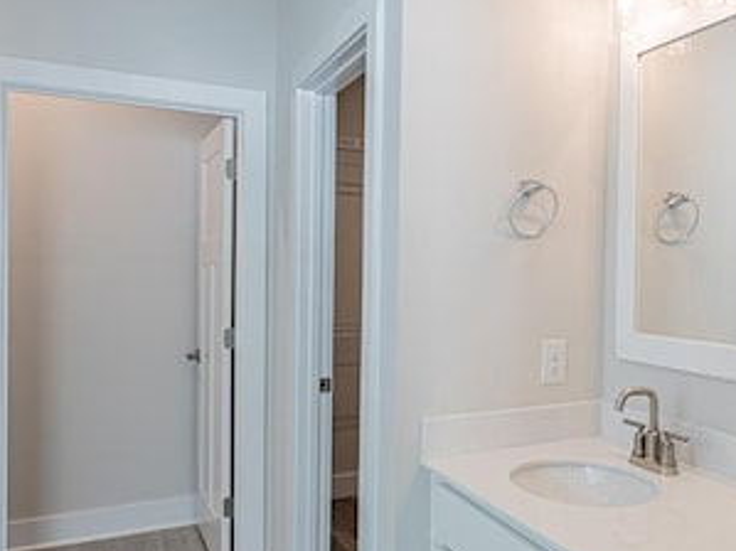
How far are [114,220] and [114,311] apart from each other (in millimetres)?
449

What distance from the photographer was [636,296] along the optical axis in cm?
182

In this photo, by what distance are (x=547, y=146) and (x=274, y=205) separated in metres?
1.44

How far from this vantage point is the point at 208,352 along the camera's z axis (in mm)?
3591

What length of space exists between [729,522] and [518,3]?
4.42 ft

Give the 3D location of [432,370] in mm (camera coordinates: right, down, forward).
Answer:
(166, 234, 1771)

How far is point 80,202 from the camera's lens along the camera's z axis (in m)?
3.86

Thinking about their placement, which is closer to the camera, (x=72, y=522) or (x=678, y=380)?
(x=678, y=380)

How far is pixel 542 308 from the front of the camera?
1874 millimetres

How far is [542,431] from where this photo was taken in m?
1.86

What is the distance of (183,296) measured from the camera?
4.00 metres

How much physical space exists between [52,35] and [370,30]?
5.05ft

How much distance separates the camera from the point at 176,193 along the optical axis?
3.99 m

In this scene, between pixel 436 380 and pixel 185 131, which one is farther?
pixel 185 131

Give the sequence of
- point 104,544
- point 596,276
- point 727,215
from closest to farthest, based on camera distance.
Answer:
point 727,215, point 596,276, point 104,544

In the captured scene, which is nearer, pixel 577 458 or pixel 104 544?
pixel 577 458

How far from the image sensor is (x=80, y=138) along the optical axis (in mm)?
3852

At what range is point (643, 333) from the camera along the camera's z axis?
5.86 feet

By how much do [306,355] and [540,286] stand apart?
41.8 inches

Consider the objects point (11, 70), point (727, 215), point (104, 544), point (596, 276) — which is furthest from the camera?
point (104, 544)

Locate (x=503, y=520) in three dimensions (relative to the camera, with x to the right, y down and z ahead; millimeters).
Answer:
(272, 488, 1398)

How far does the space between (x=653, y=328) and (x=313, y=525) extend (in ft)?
4.94

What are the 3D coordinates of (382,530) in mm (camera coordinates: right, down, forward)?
(48, 628, 1797)
